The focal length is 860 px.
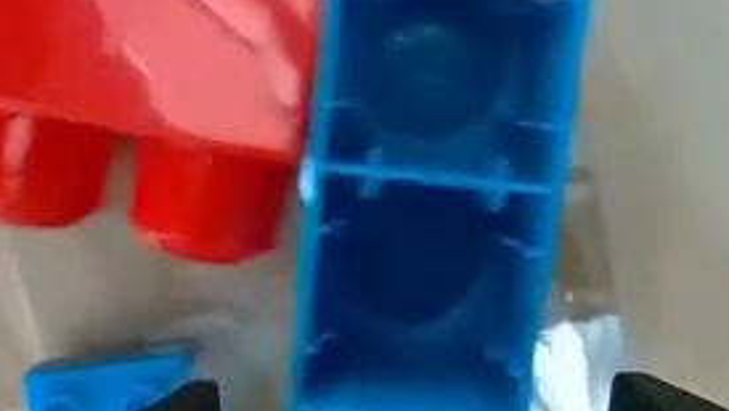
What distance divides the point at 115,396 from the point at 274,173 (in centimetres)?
6.0

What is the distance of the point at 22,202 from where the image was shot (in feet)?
0.476

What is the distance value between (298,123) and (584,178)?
0.066m

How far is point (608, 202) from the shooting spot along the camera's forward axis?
0.172m

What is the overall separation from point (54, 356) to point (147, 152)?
6.1 centimetres

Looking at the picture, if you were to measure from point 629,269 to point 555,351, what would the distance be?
2.2cm

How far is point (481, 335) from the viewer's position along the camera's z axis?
121 mm

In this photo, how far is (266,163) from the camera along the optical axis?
14.0cm

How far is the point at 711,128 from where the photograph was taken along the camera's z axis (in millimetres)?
170

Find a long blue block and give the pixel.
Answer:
[436, 181]

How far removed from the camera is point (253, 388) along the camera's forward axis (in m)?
0.177

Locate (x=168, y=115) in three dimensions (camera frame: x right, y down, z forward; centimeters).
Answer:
(-3.1, -1.4, 13.4)

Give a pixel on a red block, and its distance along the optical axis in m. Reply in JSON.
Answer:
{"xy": [22, 22], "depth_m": 0.133}

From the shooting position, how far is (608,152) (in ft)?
0.561

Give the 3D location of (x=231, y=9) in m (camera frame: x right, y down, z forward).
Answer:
(-0.020, -0.030, 0.133)

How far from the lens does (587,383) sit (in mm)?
176
